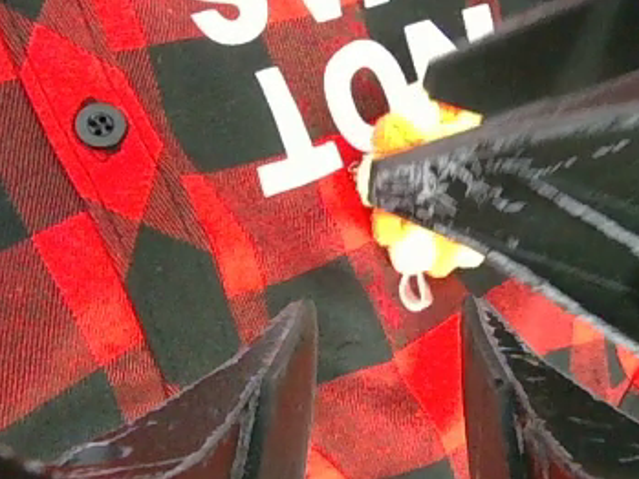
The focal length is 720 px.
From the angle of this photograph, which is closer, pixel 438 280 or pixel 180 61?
pixel 180 61

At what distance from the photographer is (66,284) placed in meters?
0.18

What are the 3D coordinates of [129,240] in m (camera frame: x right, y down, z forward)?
(-0.047, 0.000, 0.184)

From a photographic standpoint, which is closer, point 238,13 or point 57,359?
point 57,359

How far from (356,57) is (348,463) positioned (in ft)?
0.42

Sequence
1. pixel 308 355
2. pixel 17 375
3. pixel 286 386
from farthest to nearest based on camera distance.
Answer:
1. pixel 17 375
2. pixel 308 355
3. pixel 286 386

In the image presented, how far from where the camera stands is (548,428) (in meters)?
0.08

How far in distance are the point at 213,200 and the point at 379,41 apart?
0.08 meters

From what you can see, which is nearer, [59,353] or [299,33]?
[59,353]

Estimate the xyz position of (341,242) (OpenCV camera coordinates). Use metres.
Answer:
(0.007, 0.001, 0.225)

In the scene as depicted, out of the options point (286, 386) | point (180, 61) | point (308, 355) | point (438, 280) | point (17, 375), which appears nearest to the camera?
point (286, 386)

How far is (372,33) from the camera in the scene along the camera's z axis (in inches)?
9.12

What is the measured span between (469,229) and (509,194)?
0.048 feet

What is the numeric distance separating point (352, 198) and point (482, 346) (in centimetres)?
11.8

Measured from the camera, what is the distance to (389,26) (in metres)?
0.23

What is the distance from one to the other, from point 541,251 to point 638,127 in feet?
0.13

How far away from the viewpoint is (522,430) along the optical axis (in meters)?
0.08

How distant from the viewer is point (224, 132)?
20.8 cm

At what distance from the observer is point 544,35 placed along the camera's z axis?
0.591ft

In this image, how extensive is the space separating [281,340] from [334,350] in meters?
0.11

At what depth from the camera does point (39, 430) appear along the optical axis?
0.18m

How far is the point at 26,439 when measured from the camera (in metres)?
0.17

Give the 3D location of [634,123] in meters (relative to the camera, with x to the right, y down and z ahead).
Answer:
(0.058, -0.022, 0.127)
